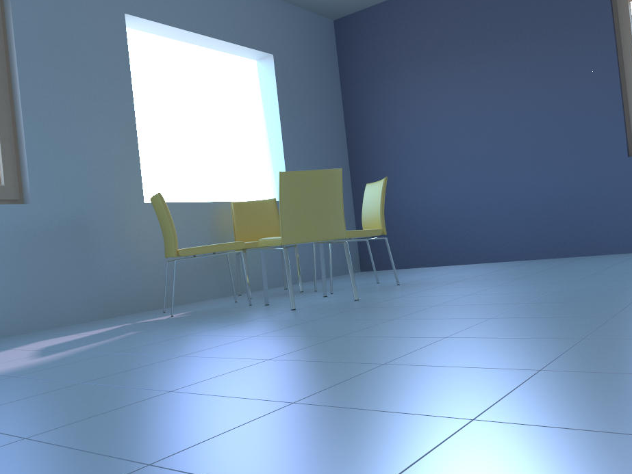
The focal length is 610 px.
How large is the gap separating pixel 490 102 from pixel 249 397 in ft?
14.2

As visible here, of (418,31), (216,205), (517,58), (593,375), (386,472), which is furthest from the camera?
(418,31)

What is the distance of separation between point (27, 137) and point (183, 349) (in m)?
2.01

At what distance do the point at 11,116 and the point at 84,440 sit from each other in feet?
9.44

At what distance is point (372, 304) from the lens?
2901 mm

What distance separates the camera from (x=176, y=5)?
14.5ft

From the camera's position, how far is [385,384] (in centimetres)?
130

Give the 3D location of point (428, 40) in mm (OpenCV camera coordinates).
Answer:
(1005, -1753, 5379)

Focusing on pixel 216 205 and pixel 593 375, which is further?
pixel 216 205

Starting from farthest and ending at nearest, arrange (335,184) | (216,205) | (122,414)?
(216,205)
(335,184)
(122,414)

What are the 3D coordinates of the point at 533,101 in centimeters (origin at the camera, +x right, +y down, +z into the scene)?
(175, -109, 485)

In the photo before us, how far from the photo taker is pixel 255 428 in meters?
1.09

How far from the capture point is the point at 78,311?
11.8 feet

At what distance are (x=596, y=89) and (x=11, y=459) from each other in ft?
15.2

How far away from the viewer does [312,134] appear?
18.2 ft

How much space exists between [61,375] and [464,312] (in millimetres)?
1401

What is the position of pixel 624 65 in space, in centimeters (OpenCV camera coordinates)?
(230, -128, 447)

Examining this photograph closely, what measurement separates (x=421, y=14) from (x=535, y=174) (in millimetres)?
1785

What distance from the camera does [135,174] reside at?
400 centimetres

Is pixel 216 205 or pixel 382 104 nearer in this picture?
pixel 216 205

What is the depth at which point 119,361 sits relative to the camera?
202cm

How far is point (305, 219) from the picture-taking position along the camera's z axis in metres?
3.12

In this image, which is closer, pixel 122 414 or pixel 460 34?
pixel 122 414
